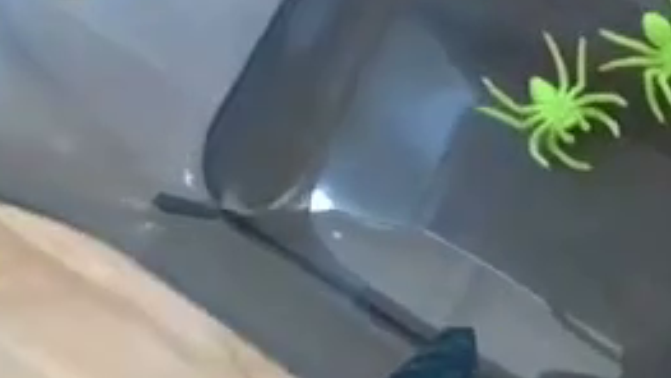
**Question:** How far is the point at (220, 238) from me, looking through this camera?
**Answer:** 23.4 centimetres

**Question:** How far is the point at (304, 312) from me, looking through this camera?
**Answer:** 21.9 centimetres

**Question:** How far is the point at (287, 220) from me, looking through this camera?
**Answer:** 22.6 centimetres

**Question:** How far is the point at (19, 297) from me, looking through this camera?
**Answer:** 26.0 centimetres

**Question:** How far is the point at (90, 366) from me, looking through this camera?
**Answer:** 24.5 centimetres

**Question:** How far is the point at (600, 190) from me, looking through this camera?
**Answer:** 19.0 centimetres

